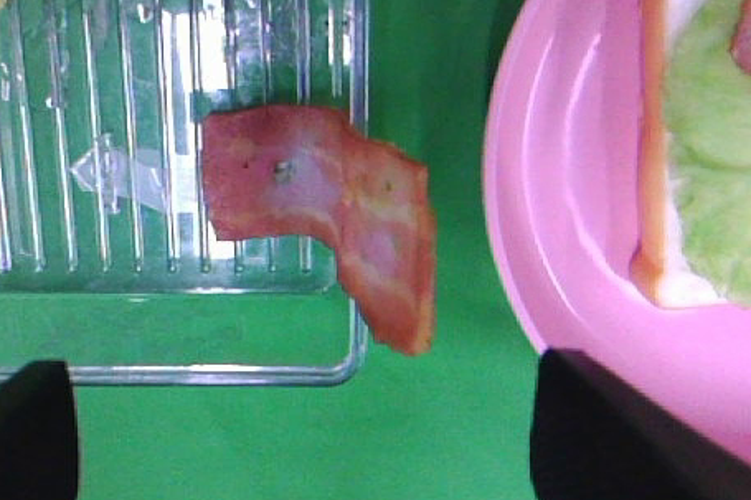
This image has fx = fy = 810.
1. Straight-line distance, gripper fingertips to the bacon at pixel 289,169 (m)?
0.138 m
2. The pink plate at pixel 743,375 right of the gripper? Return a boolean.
True
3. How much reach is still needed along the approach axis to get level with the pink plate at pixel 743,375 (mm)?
120 mm
